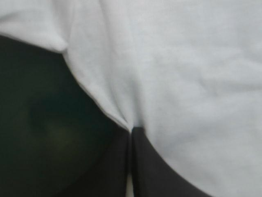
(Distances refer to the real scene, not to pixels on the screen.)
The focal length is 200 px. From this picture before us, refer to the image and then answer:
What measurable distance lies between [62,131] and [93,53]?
49 millimetres

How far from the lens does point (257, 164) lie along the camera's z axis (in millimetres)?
127

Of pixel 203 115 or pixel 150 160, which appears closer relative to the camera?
pixel 150 160

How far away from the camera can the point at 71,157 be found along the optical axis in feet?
0.401

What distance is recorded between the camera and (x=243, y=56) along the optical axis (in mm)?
117

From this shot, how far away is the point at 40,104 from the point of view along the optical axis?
0.114m

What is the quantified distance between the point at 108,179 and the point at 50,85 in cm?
6.6

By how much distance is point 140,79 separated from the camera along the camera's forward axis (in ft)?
0.372

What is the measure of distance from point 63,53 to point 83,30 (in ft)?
0.056

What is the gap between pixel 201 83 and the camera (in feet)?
0.385

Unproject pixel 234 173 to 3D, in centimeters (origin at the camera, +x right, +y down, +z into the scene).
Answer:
(6.6, 5.4, 12.9)

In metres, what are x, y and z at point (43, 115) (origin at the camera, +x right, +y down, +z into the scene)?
(-0.049, 0.015, 0.115)

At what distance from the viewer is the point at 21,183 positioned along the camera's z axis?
0.122 meters

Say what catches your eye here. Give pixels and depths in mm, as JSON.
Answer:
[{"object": "T-shirt", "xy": [184, 61], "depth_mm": 115}]

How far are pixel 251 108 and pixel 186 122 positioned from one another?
41 millimetres

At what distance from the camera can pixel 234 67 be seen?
0.384ft

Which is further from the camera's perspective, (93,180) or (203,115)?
(203,115)
